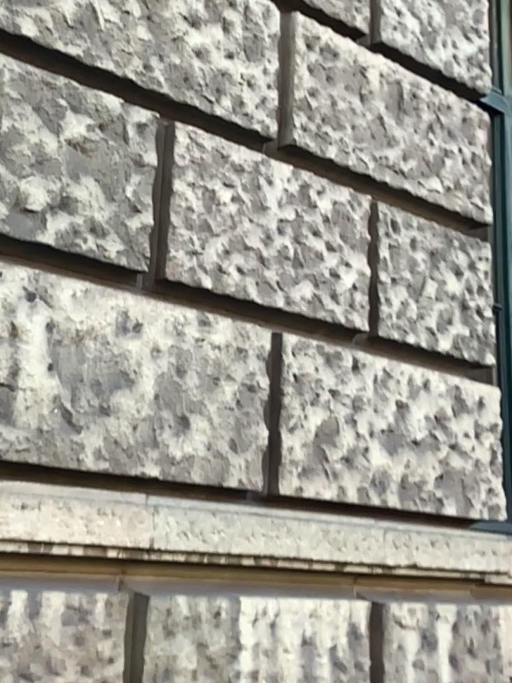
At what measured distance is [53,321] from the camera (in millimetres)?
2618

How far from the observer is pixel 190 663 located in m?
2.84

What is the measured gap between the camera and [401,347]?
11.8 ft

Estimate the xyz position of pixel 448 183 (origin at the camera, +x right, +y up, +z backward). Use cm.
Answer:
(67, 55, -389)

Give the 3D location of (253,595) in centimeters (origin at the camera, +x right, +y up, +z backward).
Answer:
(-1, -66, -303)

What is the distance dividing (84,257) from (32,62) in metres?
0.49

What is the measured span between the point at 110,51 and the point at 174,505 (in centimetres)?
117

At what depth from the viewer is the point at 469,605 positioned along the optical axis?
3.76 m

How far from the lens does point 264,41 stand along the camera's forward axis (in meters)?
3.30

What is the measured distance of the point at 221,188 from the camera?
3.10 metres

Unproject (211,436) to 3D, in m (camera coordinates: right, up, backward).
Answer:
(-0.12, -0.24, -2.95)

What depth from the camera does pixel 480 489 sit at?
3811mm

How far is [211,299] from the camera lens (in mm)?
3019

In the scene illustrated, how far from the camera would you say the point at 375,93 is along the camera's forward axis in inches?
144
